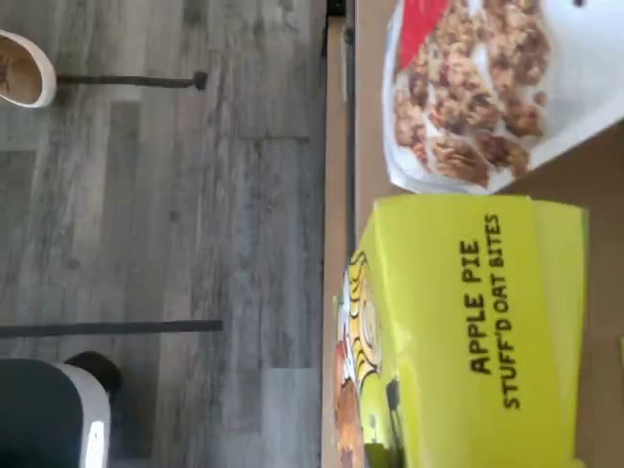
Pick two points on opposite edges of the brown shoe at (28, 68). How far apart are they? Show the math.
Real size ≈ 11.4 cm
Edges: (28, 40), (28, 106)
Size in the image = 106 - 40 = 66 px
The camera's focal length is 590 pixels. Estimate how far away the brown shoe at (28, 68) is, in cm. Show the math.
Depth = focal length * real size / size in the image = 590 * 11.4 / 66 = 101.9 cm
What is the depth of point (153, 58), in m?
1.14
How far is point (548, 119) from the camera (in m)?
0.19
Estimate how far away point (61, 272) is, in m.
1.02
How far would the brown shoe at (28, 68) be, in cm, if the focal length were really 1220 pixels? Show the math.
Depth = focal length * real size / size in the image = 1220 * 11.4 / 66 = 210.7 cm
